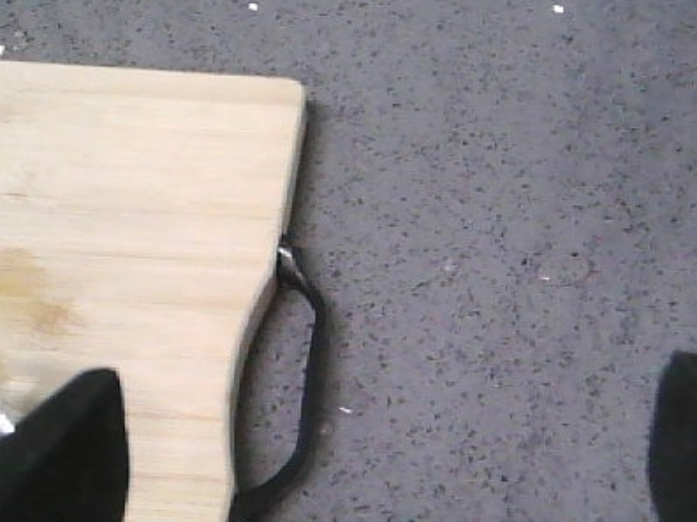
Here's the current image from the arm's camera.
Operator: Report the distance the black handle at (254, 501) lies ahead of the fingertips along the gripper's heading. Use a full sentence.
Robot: Looking down the gripper's axis, the fingertips are behind the black handle at (254, 501) by 116 mm.
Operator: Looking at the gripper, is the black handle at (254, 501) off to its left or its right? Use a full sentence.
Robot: Compared with the jaws, the black handle at (254, 501) is off to the left.
